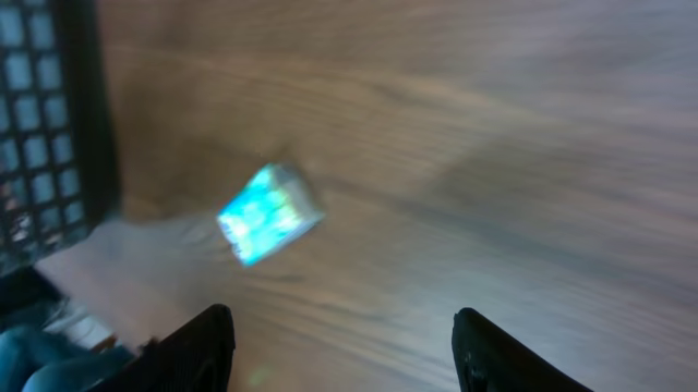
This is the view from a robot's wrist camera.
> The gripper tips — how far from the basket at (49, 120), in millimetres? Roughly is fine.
around 388mm
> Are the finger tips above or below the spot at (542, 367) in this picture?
above
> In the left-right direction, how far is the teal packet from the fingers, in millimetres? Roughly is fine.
left: 54mm
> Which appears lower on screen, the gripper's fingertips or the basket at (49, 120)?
the gripper's fingertips
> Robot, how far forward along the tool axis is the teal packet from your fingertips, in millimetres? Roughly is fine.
around 147mm
